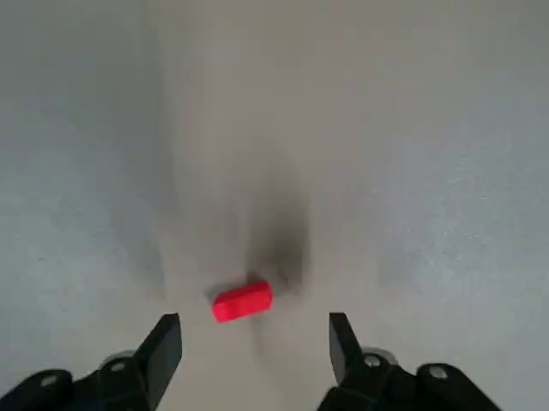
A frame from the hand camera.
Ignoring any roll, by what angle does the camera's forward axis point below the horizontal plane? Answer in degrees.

78 deg

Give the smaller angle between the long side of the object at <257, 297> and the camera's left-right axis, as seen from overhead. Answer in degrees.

17 deg

